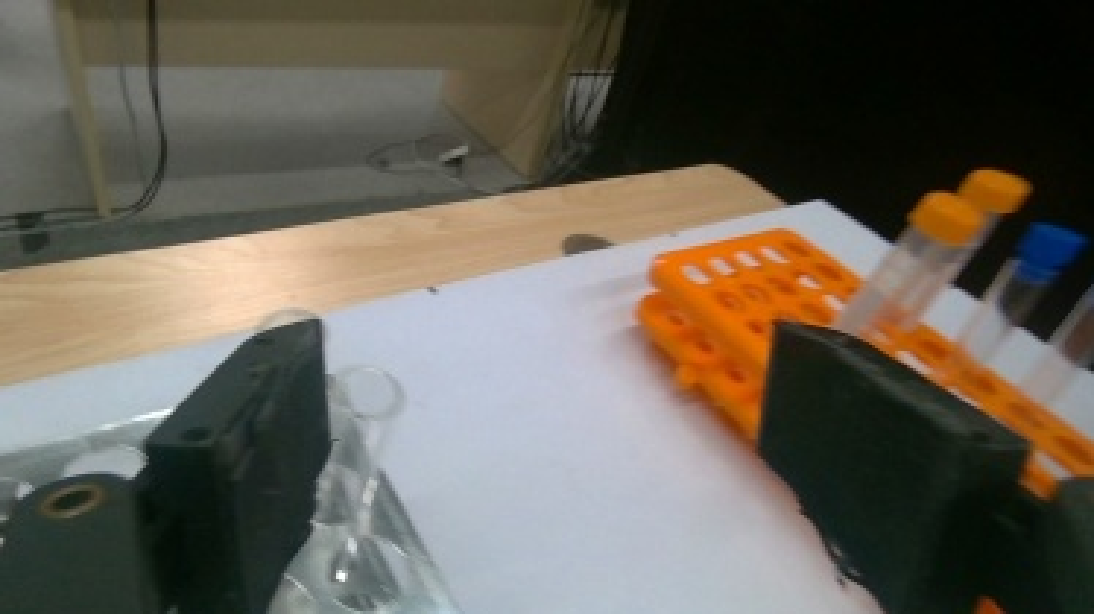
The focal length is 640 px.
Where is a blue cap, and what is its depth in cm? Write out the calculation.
Location: (1051, 247)
Edge pixels: (1043, 280), (1056, 226)
Apparent size = sqrt((1056 - 1043)^2 + (280 - 226)^2) = 56 px
Real size: about 2.1 cm
Depth = focal length * real size / apparent size = 640 * 2.1 / 56 = 24.0 cm
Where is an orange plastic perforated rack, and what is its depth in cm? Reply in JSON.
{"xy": [735, 285], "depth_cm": 32.3}
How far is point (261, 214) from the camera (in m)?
1.53
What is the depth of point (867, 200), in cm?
109.1
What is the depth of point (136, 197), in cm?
147.2
